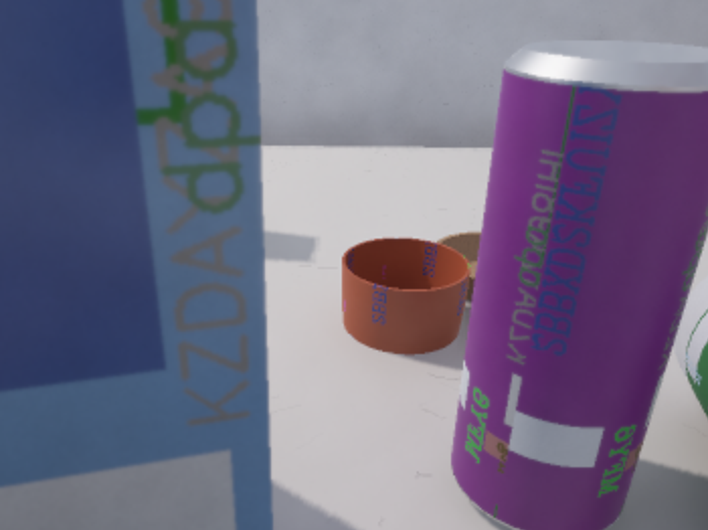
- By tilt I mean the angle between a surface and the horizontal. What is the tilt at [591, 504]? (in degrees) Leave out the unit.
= 90
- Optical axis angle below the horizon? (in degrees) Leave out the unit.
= 25
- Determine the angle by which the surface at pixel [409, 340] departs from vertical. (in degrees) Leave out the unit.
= 4
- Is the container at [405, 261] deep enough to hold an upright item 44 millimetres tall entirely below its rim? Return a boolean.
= False
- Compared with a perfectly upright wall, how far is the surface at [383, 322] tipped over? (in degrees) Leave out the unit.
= 3
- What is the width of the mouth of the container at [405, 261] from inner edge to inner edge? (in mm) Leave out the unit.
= 55
